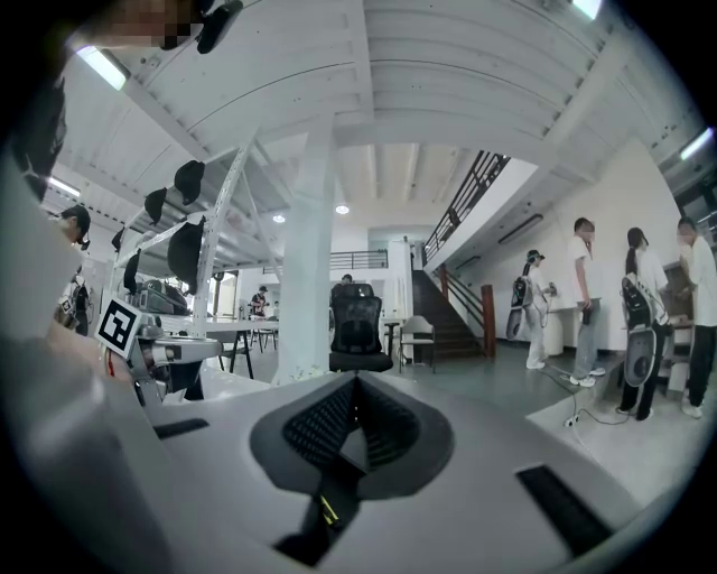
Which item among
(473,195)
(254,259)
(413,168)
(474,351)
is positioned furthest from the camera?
(413,168)

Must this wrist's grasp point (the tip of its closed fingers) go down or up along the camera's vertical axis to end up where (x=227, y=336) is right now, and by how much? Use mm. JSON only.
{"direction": "down", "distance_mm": 372}

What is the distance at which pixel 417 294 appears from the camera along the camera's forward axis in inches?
110.16

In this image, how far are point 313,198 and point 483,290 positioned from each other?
122.65 inches

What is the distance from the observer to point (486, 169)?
2.437 m

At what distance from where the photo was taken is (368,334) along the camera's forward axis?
1625 millimetres

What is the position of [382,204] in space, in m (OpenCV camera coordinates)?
(0.925, -3.620, 6.910)

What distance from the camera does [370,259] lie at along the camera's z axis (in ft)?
21.694

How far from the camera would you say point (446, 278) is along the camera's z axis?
180.97 inches

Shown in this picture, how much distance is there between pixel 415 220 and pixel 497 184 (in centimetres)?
499.4

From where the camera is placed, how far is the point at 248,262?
3.551 ft

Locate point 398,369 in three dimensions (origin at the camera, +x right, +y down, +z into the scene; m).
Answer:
(0.560, 1.260, 2.378)

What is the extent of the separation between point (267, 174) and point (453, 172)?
22.353 feet

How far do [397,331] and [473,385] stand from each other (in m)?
1.338

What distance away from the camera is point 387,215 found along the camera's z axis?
22.422 feet

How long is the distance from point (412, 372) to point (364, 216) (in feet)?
20.670

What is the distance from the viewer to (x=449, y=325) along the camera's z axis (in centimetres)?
334.7

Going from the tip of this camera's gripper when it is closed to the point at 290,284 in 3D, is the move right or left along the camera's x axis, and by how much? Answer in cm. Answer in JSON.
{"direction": "left", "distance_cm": 38.4}

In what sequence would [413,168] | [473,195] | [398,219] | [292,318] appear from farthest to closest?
[398,219], [413,168], [473,195], [292,318]

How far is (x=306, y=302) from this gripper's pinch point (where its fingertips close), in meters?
0.805

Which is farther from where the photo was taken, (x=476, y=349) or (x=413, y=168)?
(x=413, y=168)

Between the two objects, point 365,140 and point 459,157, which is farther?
point 459,157

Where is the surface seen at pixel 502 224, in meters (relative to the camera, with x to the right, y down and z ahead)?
(3.014, -1.330, 2.846)

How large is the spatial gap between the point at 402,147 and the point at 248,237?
6.117 metres

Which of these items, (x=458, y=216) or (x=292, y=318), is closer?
(x=292, y=318)

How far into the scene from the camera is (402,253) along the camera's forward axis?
2.942 m

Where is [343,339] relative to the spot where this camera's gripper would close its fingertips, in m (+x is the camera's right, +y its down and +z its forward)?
(-0.172, 0.464, 1.502)
